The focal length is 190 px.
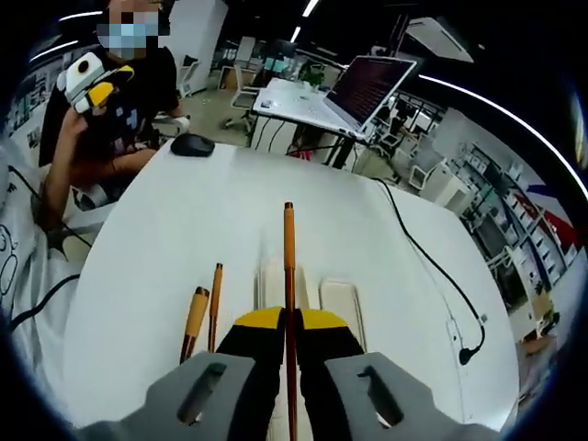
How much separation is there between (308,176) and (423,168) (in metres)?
2.53

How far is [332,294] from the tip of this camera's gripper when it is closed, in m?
0.12

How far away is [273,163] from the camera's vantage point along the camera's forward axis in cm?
41.8

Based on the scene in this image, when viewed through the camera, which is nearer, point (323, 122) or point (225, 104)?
point (323, 122)

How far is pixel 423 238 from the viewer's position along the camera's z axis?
41.0 cm

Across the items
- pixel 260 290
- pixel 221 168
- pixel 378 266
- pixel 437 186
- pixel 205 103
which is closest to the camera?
pixel 260 290

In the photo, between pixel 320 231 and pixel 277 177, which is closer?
pixel 320 231

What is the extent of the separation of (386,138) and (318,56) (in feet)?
9.62

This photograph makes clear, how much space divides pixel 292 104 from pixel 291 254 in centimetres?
44.0

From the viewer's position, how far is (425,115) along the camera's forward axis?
4.05 metres

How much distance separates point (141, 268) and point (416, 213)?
64.6cm

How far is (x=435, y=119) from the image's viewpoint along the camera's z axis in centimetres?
389.6

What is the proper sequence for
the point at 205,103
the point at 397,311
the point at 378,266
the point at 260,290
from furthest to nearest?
1. the point at 205,103
2. the point at 378,266
3. the point at 397,311
4. the point at 260,290

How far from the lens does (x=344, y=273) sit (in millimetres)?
262

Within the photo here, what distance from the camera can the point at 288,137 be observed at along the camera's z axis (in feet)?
5.88

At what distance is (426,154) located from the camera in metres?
2.16

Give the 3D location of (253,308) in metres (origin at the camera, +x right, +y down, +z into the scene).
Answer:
(-0.041, 0.094, 0.189)

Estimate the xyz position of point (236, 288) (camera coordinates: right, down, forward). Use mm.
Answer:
(-60, 75, 199)

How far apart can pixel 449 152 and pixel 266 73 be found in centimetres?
468.8

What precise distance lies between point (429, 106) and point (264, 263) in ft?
21.03

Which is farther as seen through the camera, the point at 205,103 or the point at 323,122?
the point at 205,103

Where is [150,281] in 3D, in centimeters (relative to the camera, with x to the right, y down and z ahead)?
(-15.5, 6.7, 16.4)

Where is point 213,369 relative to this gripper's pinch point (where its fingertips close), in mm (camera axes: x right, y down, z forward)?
(-39, -2, -78)

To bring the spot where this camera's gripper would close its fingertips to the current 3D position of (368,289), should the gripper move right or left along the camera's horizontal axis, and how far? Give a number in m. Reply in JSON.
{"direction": "right", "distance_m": 0.101}

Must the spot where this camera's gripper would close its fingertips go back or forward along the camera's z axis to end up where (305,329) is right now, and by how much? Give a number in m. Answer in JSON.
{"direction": "back", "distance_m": 0.045}

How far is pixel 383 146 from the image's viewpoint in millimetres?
3457

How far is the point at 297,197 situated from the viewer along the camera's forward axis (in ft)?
1.16
